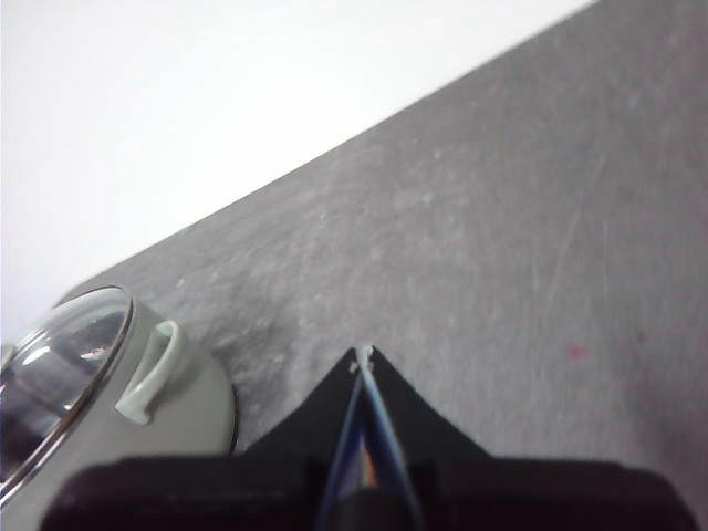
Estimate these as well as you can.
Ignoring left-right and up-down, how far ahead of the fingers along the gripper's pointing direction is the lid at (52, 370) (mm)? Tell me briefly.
277 mm forward.
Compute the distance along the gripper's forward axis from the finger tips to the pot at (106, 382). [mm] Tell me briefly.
Looks like 159 mm.
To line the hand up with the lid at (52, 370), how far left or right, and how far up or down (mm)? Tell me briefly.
The offset is 283 mm left and 184 mm down.
